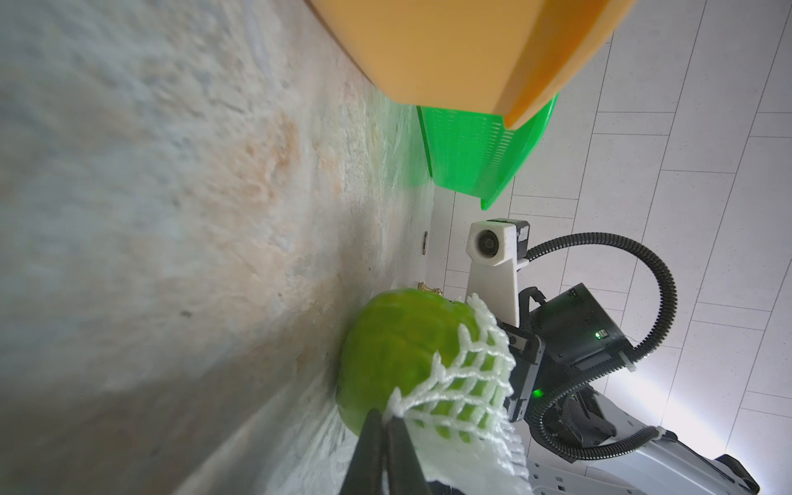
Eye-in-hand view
<question>Find the gripper displacement, left-right and up-down in the camera view, that aligns it with the green basket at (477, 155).</question>
<answer>Right: 9.5 cm / up: 4.9 cm</answer>
<question>Tool tip moves 50 cm along its heading. Still short of the green basket afterwards? Yes or no?</question>
<answer>No</answer>
